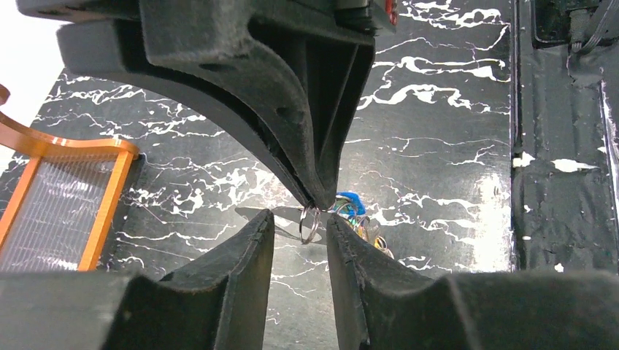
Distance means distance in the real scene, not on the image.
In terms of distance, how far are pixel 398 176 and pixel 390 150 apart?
1.18 inches

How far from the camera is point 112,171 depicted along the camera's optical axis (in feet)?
1.39

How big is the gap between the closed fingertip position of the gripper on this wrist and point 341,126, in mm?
46

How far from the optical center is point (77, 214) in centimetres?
41.3

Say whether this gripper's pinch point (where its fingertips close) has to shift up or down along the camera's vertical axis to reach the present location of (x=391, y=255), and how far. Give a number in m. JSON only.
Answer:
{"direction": "down", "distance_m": 0.051}

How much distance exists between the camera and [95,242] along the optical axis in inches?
14.00

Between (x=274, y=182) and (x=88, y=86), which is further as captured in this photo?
(x=88, y=86)

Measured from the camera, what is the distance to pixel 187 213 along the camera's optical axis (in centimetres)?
36.5

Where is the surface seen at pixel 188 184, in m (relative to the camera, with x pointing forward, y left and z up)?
(0.380, 0.139, -0.007)

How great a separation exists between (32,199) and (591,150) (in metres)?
0.66

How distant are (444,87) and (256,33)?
1.020 ft

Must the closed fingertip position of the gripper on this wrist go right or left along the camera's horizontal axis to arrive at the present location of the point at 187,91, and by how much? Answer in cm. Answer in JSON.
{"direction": "left", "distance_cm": 2.8}

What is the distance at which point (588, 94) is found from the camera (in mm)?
287

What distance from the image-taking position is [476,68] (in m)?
0.33

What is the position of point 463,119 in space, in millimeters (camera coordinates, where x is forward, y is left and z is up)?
(311, -158, 58)

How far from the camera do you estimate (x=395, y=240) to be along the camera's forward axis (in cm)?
28.6

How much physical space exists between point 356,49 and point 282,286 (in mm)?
241

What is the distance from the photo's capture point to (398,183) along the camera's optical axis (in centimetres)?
30.6

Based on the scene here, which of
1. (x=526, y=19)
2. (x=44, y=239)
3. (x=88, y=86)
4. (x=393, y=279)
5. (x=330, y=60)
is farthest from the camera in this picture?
(x=88, y=86)

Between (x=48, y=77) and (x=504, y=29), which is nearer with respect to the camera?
(x=504, y=29)

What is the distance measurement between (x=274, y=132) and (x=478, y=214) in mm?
240

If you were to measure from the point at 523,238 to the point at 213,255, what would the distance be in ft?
0.88

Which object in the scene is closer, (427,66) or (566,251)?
(566,251)

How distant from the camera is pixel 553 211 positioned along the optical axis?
10.23 inches

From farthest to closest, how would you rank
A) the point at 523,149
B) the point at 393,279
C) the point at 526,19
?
the point at 526,19 > the point at 523,149 > the point at 393,279

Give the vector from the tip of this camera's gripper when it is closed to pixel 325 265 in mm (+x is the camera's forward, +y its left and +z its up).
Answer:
(146, -22, -65)

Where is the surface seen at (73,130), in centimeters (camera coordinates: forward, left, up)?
(48.9, 36.1, 7.5)
